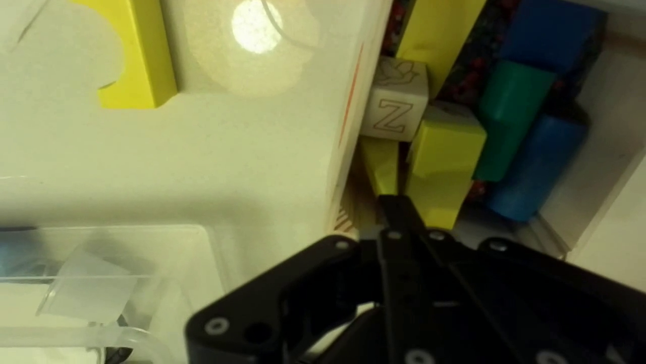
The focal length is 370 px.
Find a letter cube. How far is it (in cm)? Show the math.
Position in the image: (394, 108)
Edge pixels: (388, 139), (408, 60)
Span in the image = √((408 - 388)² + (139 - 60)²) = 81 px
Actual span ≈ 4.0 cm
Distance from the camera = focal length · actual span / span in the image = 370 · 4.0 / 81 = 18.3 cm
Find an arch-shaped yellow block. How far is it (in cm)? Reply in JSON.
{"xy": [144, 56], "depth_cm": 18.1}
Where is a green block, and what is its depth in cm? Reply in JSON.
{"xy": [512, 119], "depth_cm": 18.3}
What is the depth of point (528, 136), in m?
0.19
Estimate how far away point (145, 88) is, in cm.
18.8
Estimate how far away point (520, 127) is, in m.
0.18
